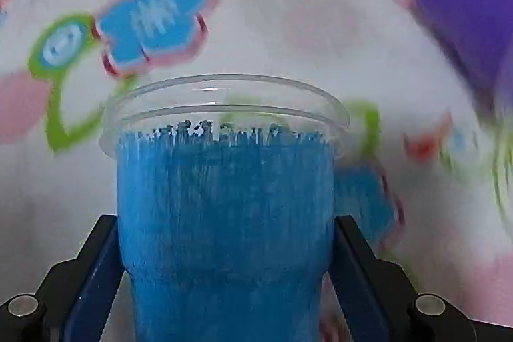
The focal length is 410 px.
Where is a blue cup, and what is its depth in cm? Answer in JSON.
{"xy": [223, 161], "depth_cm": 9.0}
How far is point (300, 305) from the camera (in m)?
0.09
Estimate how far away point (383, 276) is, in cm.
8.5
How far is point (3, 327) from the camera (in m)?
0.06
